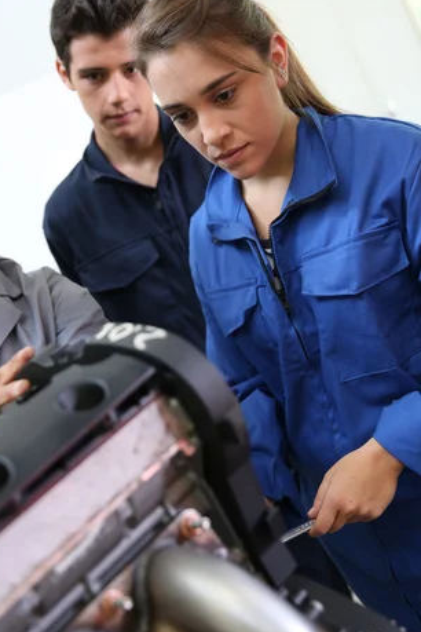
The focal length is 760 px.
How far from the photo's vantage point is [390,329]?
1.07 meters

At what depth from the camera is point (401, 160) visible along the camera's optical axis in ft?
3.42

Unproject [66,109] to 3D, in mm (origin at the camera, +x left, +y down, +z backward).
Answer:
(644, -925, -3390)

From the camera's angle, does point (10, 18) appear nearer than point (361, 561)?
No

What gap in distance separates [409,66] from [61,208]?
2017mm

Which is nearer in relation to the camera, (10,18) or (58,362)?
(58,362)

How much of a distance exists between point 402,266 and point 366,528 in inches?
16.0

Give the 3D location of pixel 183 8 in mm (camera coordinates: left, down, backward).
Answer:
(37, -422, -1046)

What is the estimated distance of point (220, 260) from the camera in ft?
3.91

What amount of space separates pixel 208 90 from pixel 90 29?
28.2 inches

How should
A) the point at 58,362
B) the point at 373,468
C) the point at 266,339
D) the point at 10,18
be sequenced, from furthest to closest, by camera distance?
the point at 10,18 > the point at 266,339 > the point at 373,468 > the point at 58,362

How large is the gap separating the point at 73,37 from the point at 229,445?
4.18 ft

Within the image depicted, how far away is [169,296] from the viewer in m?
1.79

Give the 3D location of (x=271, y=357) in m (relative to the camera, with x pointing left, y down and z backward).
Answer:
(-0.10, 0.06, -1.18)

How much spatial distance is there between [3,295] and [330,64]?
2.37m

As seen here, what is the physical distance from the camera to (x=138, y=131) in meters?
1.74

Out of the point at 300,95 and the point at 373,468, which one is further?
the point at 300,95

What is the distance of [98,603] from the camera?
57 centimetres

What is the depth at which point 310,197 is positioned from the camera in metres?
1.07

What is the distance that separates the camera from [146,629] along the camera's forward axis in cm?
58

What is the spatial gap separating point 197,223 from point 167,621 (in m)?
0.80

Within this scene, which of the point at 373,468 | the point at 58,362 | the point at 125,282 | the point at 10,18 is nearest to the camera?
the point at 58,362

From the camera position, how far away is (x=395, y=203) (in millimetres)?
1042
